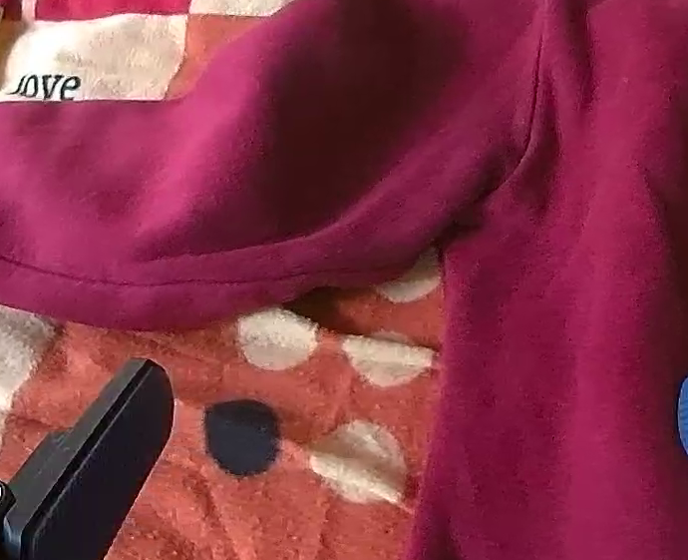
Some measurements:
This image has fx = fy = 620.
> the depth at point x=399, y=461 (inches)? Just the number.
7.7
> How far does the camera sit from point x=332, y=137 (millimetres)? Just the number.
233
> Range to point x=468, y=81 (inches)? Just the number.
10.1
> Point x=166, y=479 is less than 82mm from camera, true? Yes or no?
No.
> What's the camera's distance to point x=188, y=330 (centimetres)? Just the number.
22.8
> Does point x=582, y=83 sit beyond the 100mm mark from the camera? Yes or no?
Yes.
